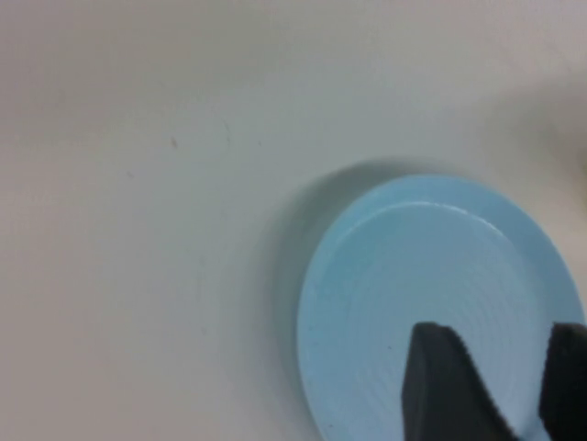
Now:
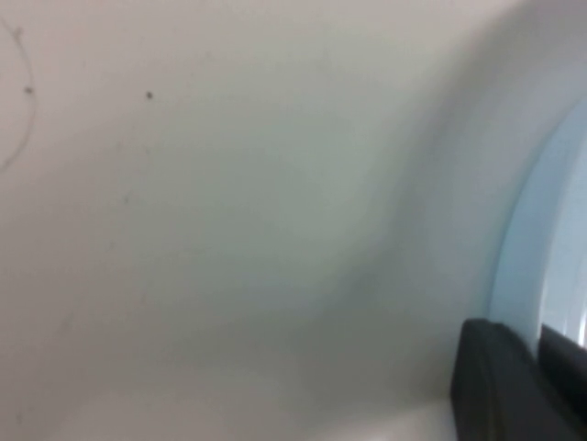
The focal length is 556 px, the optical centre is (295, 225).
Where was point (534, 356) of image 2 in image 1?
on the gripper
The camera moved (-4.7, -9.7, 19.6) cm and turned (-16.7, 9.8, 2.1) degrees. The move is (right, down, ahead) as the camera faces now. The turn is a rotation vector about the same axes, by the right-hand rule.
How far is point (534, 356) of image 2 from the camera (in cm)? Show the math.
Match in image 1: it moves with the camera, so can't triangulate
Estimated depth: about 10.1 cm
